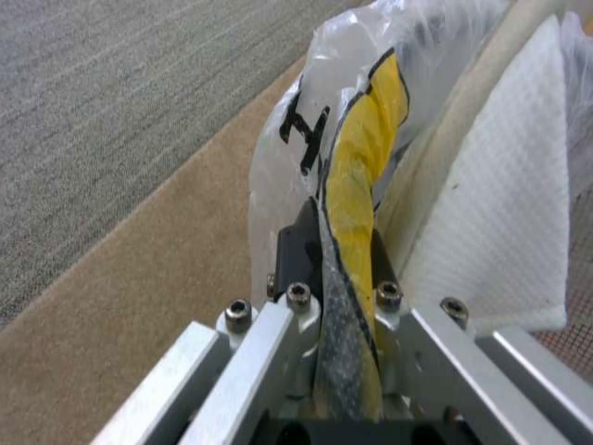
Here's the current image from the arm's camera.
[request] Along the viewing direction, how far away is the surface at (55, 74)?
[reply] 21.7 inches
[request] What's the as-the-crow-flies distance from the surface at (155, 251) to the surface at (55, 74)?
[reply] 14.1 inches
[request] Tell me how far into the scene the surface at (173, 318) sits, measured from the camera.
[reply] 15.5 inches
